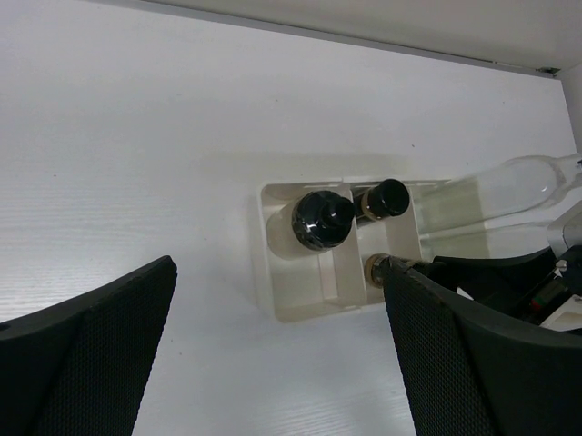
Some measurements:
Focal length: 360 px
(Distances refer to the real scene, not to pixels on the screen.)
How far is it from the point at (155, 103) over to the point at (441, 321)? Use a full sentence.
In the real scene, the point at (155, 103) and the point at (441, 321) are separated by 41 cm, point to point.
Can you tell how far the point at (458, 253) is from the camera? Use a full sentence.
In this image, the depth of the point at (458, 253) is roughly 48 cm.
The point at (441, 321) is it farther from camera than the point at (180, 190)?
No.
